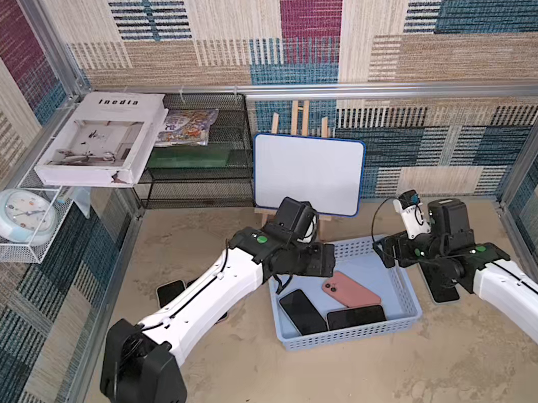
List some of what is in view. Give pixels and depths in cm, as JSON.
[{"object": "black wire rack", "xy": [216, 173], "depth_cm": 117.1}, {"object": "clear acrylic shelf", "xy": [20, 253], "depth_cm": 67.3}, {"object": "white book box", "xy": [109, 137], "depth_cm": 76.7}, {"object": "white round clock", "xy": [27, 218], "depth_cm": 67.7}, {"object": "colourful snack packet", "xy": [185, 126], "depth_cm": 86.5}]
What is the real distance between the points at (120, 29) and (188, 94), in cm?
18.7
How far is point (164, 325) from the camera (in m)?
0.470
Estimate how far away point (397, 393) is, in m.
0.858
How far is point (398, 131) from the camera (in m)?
1.083
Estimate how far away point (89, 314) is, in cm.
100.4
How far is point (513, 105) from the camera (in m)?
1.021
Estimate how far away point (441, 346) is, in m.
0.928
